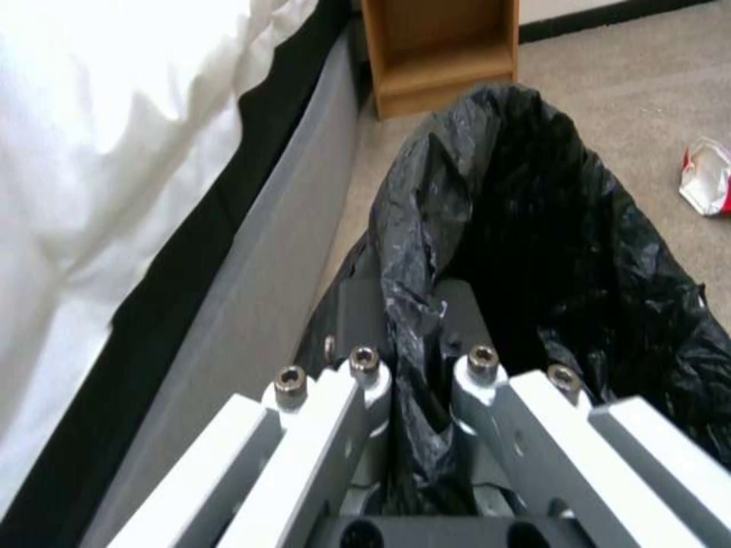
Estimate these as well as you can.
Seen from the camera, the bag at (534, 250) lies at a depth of 205 millimeters.
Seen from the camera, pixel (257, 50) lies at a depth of 486 millimeters.
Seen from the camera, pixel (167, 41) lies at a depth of 308 millimeters.
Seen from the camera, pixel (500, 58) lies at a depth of 1036 millimeters.
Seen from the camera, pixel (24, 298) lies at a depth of 224 millimeters.
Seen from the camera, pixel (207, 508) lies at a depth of 64 millimeters.
